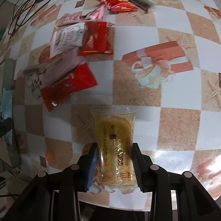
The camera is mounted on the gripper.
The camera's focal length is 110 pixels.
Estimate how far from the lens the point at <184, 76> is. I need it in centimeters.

14.6cm

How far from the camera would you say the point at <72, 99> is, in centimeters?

18.9cm

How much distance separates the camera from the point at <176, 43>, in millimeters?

143mm

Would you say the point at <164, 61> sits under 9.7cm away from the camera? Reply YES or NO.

NO

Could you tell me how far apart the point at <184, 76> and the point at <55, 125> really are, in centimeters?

24.7cm

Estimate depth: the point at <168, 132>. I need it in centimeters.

15.8cm

